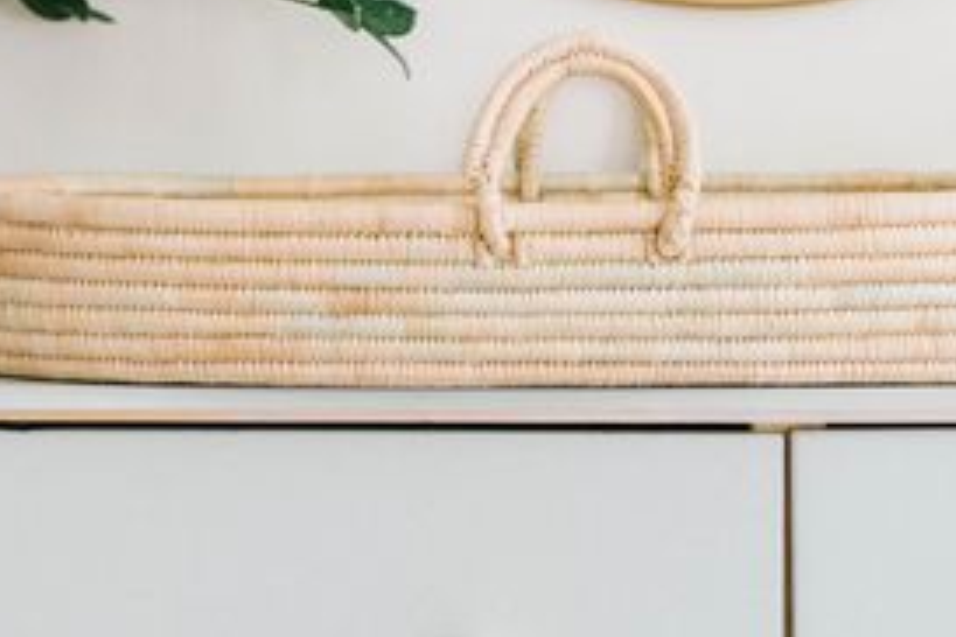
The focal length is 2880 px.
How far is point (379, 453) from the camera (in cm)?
168.7
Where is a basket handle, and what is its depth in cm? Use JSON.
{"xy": [530, 117], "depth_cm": 182.4}
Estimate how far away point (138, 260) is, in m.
1.717
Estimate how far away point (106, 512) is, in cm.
169.2
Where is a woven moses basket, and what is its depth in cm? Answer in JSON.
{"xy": [572, 271], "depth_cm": 170.0}
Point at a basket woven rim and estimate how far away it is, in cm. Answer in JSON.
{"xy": [583, 183], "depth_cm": 206.5}
